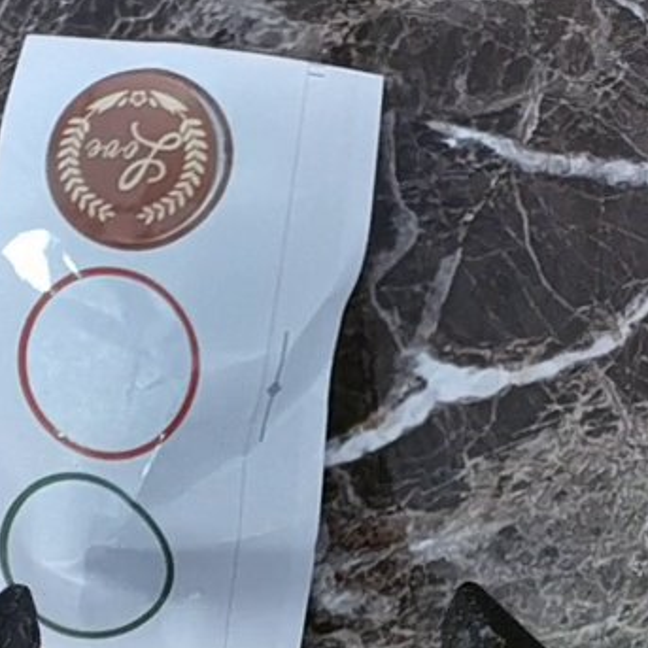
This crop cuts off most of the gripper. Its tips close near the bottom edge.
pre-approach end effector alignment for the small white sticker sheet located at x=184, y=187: 0 in left, 2 in up
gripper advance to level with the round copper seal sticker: 2 in
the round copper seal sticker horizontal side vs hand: Left
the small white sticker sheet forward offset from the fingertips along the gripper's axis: 2 in
